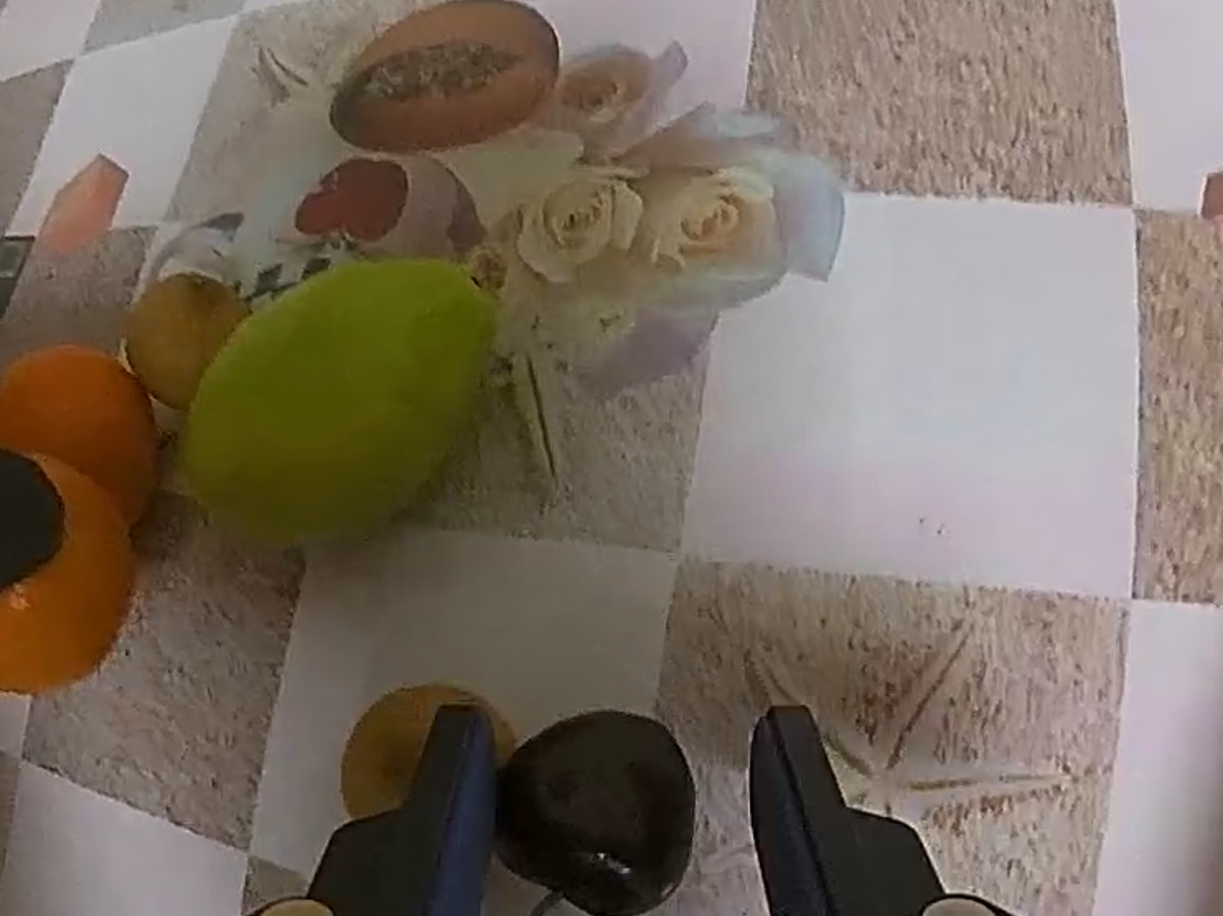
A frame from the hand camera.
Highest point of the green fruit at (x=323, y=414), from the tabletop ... 0.03 m
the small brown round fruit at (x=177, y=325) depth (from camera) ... 0.17 m
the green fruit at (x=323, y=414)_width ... 0.04 m
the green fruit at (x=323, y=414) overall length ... 0.05 m
